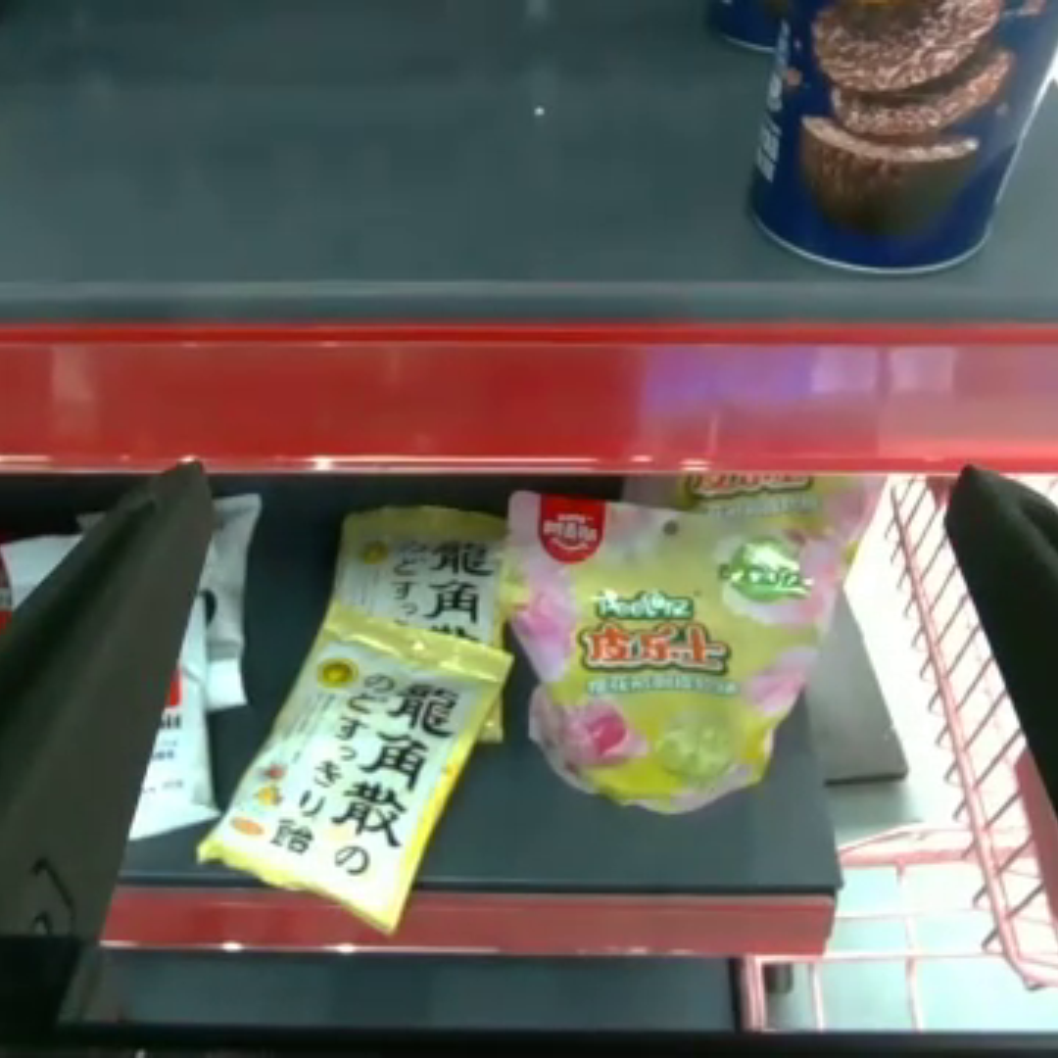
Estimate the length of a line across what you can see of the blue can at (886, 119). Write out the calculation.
Real size ≈ 6.0 cm
Opposite edges: (767, 97), (1021, 146)
Apparent size = √((1021 - 767)² + (146 - 97)²) = 259 px
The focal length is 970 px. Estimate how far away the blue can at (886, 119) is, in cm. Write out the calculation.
Depth = focal length × real size / apparent size = 970 × 6.0 / 259 = 22.5 cm
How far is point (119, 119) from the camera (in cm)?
31.9
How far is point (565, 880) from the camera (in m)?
0.572
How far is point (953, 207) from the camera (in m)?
0.235
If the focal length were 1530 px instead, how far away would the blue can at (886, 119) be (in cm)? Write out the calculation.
Depth = focal length × real size / apparent size = 1530 × 6.0 / 259 = 35.4 cm
